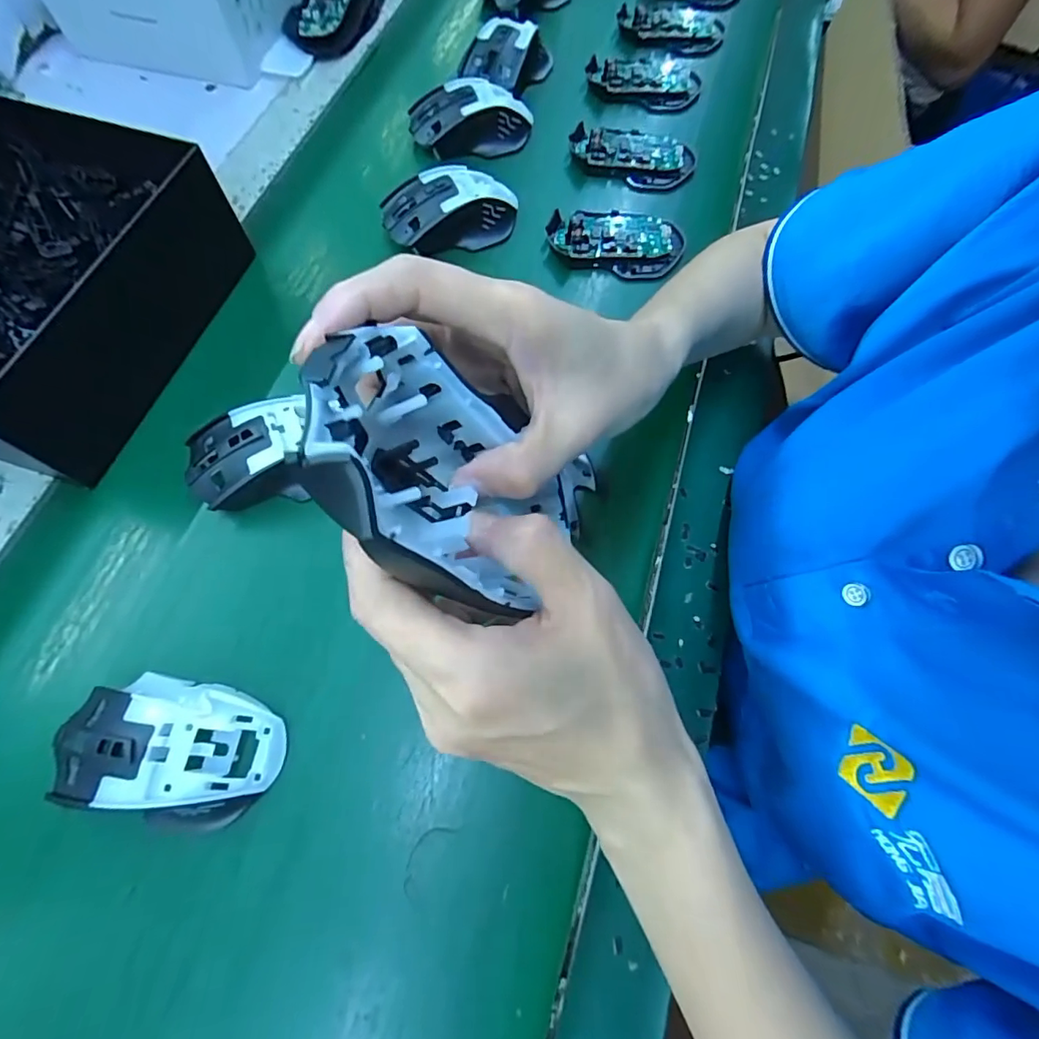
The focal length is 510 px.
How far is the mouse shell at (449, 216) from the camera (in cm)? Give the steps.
Edge pixels: (381, 216), (518, 203)
Physical span ≈ 11.4 cm
Span in the image = √((518 - 381)² + (216 - 203)²) = 138 px
Distance = focal length × physical span / span in the image = 510 × 11.4 / 138 = 42.1 cm
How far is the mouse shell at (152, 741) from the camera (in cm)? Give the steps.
Edge pixels: (58, 728), (282, 769)
Physical span ≈ 11.9 cm
Span in the image = √((282 - 58)² + (769 - 728)²) = 228 px
Distance = focal length × physical span / span in the image = 510 × 11.9 / 228 = 26.6 cm
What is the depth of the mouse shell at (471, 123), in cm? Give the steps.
Edge pixels: (409, 120), (533, 116)
Physical span ≈ 11.4 cm
Span in the image = √((533 - 409)² + (120 - 116)²) = 124 px
Distance = focal length × physical span / span in the image = 510 × 11.4 / 124 = 46.9 cm
